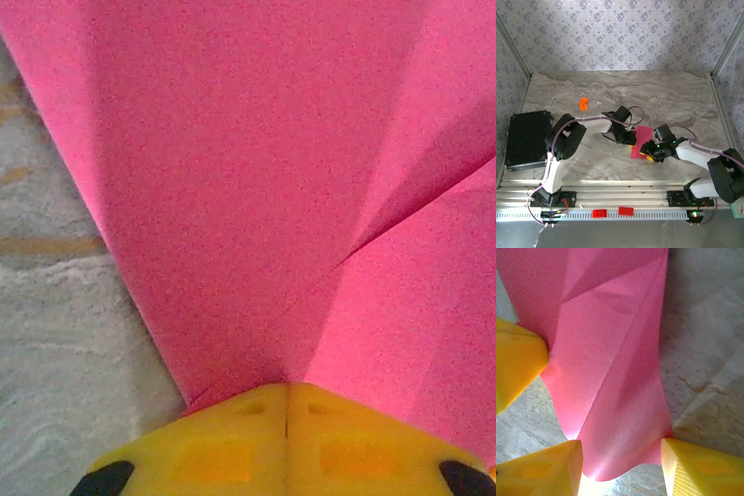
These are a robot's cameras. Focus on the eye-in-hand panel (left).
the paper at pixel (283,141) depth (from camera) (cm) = 8
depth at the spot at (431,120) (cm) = 10
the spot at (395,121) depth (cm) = 9
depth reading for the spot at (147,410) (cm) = 8
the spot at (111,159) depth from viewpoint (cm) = 6
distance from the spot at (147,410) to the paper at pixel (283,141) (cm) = 5
